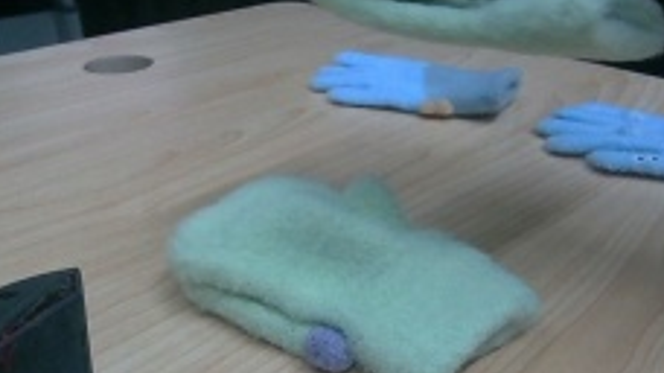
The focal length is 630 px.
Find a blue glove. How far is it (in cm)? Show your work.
Position in the image: (412, 85)
Edges: (316, 76), (513, 96)
Apparent size = √((513 - 316)² + (96 - 76)²) = 198 px
Actual size ≈ 12.6 cm
Distance from the camera = focal length × actual size / apparent size = 630 × 12.6 / 198 = 40.1 cm
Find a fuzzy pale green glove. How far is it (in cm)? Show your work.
Position in the image: (353, 287)
Edges: (213, 204), (489, 348)
Apparent size = √((489 - 213)² + (348 - 204)²) = 311 px
Actual size ≈ 10.6 cm
Distance from the camera = focal length × actual size / apparent size = 630 × 10.6 / 311 = 21.5 cm
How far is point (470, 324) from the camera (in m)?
0.185
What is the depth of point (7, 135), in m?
0.347
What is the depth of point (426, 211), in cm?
27.6
